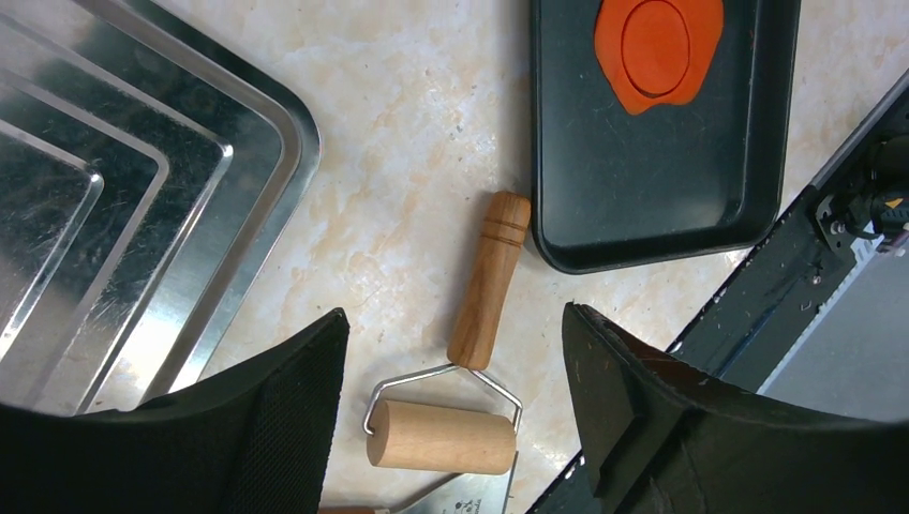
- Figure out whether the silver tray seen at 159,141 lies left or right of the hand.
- Left.
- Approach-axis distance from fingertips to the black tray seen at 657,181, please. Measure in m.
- 0.201 m.
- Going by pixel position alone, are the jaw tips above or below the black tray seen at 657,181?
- Below.
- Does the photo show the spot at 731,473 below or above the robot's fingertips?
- Below.
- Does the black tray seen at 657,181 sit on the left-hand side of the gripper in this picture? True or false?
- False.
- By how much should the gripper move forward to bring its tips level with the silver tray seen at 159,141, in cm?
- 11.7 cm.
